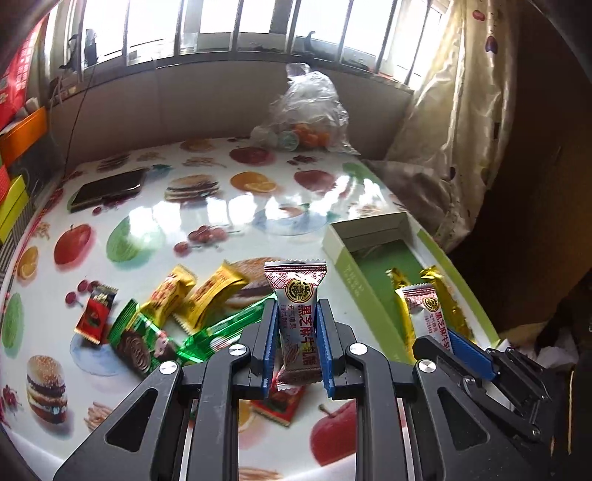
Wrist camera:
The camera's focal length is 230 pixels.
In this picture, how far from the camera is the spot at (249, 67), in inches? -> 16.2 in
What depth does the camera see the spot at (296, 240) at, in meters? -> 0.293 m
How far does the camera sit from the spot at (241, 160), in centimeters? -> 42.1 cm
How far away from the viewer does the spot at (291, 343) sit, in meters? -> 0.111 m
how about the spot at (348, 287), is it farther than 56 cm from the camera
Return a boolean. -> False
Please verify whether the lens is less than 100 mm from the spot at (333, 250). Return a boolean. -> False
